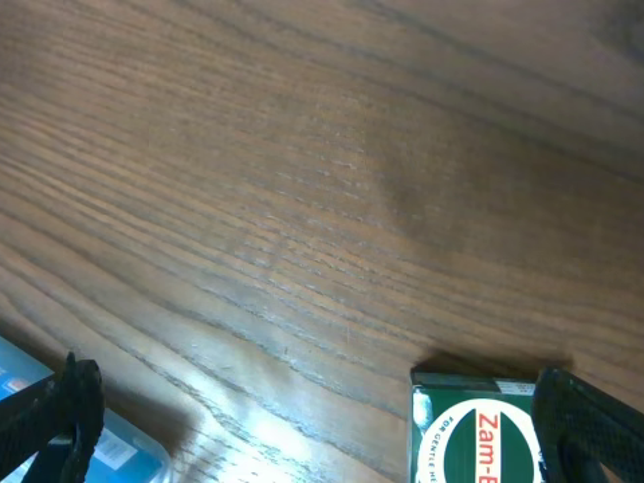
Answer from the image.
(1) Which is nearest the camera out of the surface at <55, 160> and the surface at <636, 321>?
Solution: the surface at <636, 321>
